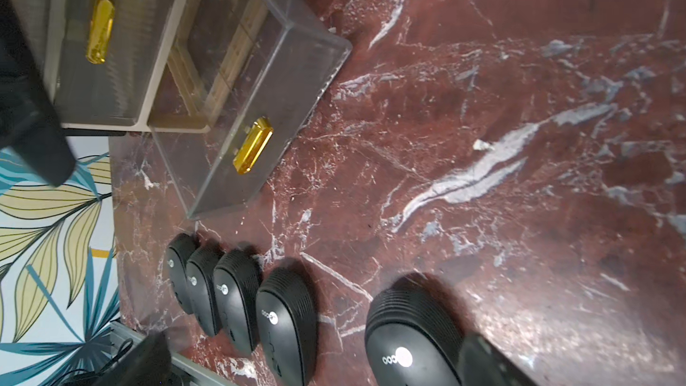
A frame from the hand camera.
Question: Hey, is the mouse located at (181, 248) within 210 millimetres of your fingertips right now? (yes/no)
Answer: no

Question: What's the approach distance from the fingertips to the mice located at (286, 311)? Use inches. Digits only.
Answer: 4.8

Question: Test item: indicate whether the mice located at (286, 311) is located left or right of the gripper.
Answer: left

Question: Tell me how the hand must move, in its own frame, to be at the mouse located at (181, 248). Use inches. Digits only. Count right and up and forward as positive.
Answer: [-6.6, -7.1, 10.2]

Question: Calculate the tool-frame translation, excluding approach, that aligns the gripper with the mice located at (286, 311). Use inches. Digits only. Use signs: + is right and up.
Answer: [-0.9, -5.0]

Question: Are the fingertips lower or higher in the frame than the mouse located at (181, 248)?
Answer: lower

